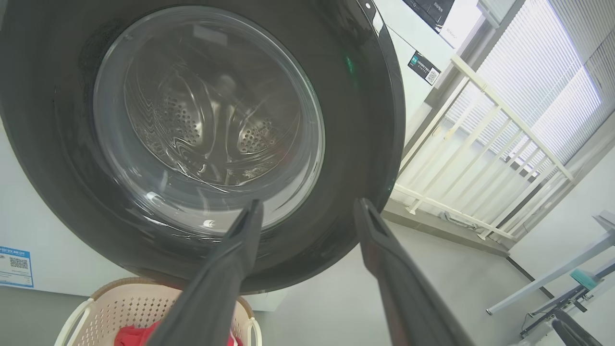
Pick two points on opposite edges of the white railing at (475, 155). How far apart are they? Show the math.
Real span ≈ 83.5 cm
Opposite edges: (428, 204), (516, 114)
Apparent span = sqrt((516 - 428)^2 + (204 - 114)^2) = 126 px
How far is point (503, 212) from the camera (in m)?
2.01
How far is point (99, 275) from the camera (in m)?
0.42
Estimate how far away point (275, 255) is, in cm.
36.4
